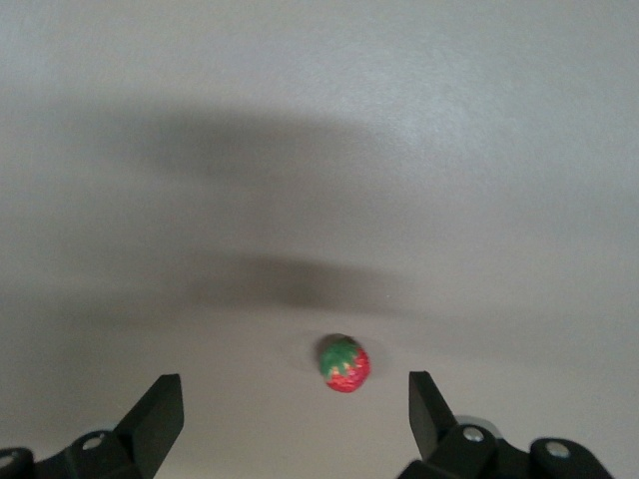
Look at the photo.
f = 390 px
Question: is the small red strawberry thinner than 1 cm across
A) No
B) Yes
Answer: A

